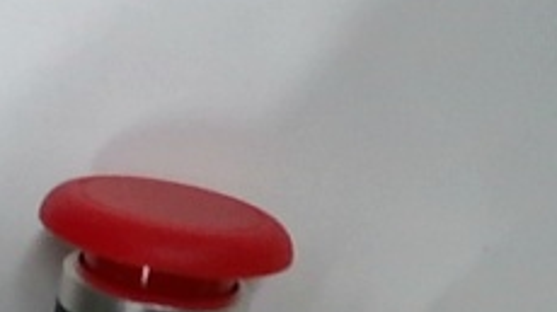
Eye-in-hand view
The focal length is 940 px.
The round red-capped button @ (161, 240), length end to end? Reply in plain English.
Judging from the image, the round red-capped button @ (161, 240) is about 37 millimetres long.

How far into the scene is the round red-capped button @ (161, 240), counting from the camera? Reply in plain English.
The round red-capped button @ (161, 240) lies at roughly 131 millimetres from the camera.

